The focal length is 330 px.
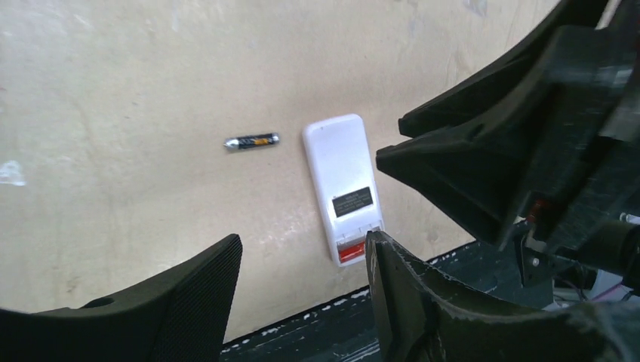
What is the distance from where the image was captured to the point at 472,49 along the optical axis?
0.329m

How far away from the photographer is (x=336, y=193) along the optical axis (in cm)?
27.9

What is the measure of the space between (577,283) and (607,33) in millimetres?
463

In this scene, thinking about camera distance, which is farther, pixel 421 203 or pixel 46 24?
pixel 421 203

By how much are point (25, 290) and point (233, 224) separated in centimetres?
14.7

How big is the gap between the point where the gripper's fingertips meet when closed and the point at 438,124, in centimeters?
10.4

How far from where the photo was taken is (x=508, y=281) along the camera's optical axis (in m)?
0.387

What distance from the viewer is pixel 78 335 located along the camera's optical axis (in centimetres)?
4.9

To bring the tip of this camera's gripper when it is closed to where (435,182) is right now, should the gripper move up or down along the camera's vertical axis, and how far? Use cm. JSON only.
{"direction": "up", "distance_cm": 2.5}

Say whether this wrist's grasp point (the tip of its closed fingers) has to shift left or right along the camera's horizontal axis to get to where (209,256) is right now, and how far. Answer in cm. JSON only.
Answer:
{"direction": "left", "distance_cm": 3.2}

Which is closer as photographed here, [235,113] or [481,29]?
[235,113]

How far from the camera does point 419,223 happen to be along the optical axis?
1.100 ft

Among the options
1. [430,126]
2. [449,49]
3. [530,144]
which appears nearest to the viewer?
[530,144]

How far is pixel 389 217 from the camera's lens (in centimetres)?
32.2

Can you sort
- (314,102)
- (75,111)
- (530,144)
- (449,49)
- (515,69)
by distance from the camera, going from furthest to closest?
(449,49) → (314,102) → (75,111) → (515,69) → (530,144)

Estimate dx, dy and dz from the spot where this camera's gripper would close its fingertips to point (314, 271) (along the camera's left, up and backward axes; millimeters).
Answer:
(2, -57, -153)

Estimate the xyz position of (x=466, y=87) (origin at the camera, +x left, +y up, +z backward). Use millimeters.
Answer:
(-72, 49, -164)

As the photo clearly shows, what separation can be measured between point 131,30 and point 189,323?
0.224m

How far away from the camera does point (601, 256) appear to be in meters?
0.360

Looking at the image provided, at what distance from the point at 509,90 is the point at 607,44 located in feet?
0.239

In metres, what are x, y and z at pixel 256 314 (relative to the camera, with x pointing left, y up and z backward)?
(0.061, -0.116, -0.287)

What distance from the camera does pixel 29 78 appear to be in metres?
0.210

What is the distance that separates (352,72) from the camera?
0.288 m

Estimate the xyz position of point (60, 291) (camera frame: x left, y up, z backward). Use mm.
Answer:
(192, -78, -233)

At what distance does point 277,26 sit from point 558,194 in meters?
0.229

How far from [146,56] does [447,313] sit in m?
0.255

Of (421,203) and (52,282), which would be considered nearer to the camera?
(52,282)
